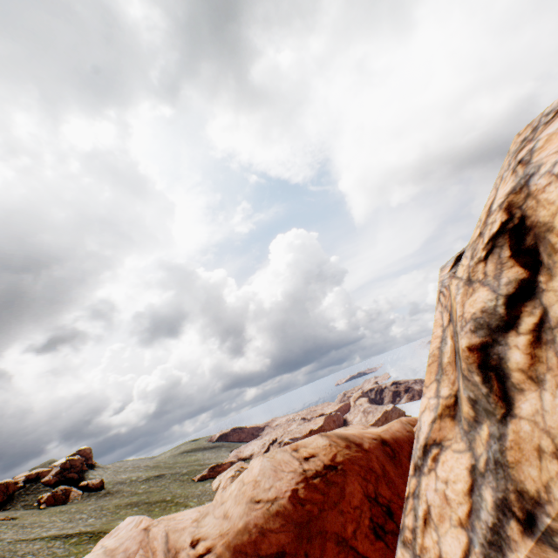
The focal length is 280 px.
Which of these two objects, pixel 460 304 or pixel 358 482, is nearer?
pixel 460 304

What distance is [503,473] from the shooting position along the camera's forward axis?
4.53 metres

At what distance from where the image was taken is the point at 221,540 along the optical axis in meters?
10.1

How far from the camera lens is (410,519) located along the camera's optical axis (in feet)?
20.1

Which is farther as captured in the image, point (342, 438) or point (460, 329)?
point (342, 438)

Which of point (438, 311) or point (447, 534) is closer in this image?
point (447, 534)

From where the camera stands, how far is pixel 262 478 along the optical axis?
39.0ft

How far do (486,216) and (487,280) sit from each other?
1710mm

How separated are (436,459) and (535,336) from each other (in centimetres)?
342

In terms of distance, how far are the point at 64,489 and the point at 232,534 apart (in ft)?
284

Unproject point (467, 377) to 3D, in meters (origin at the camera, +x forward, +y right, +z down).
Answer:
(5.51, 3.73, 1.95)

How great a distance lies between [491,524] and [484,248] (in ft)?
16.1

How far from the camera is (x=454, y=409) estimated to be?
6137 mm

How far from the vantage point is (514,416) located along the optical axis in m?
4.66

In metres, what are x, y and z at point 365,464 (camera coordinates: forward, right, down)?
(11.63, 3.62, 7.72)

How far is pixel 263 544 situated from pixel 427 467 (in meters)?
7.09

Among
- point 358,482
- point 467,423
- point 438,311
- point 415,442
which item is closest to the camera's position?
point 467,423

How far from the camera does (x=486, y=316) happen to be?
5.40 m

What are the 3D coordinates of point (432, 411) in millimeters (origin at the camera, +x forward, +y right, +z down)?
(6816, 3738, 3227)

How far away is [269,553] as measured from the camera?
942 centimetres

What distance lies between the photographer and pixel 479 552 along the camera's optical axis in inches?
178

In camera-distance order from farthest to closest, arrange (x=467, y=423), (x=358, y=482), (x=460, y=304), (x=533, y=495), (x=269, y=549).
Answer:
(x=358, y=482) > (x=269, y=549) > (x=460, y=304) > (x=467, y=423) > (x=533, y=495)

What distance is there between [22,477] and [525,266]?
109 metres
